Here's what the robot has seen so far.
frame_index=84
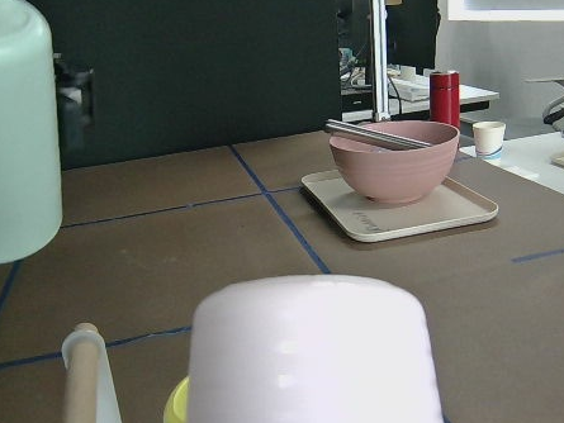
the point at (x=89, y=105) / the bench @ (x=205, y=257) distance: 0.44 metres.
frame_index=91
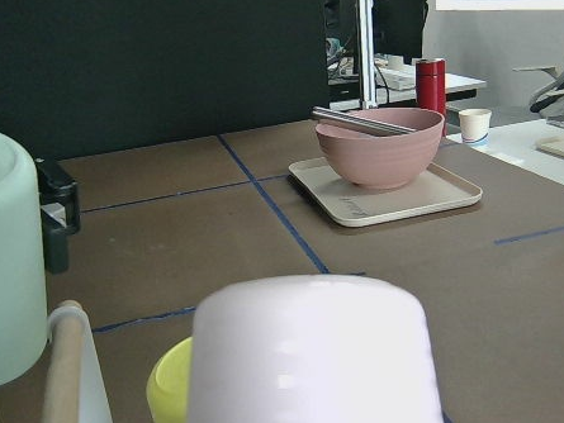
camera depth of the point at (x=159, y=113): 1.35 metres.
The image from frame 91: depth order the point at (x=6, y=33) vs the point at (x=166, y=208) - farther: The point at (x=6, y=33).
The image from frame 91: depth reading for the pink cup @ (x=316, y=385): 0.11 metres.
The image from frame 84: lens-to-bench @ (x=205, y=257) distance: 0.79 metres.
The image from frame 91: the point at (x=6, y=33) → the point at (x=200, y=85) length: 0.43 metres.
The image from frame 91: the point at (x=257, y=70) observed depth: 1.38 metres.
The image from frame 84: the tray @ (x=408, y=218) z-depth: 0.85 metres.
